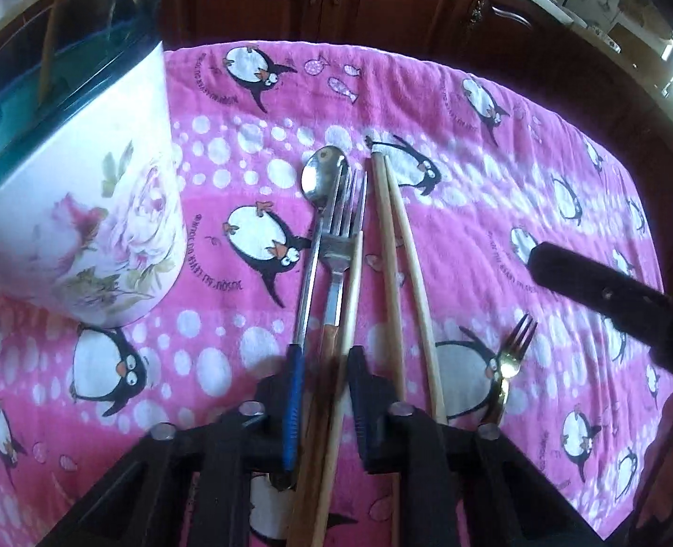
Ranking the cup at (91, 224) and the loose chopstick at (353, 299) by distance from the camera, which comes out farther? the loose chopstick
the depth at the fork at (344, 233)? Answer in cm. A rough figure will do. 16 cm
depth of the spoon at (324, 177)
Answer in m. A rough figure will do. 0.17 m
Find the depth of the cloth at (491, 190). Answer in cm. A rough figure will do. 20 cm
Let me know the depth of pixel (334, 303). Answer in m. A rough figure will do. 0.14 m
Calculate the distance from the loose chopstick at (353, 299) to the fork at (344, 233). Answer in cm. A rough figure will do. 4 cm
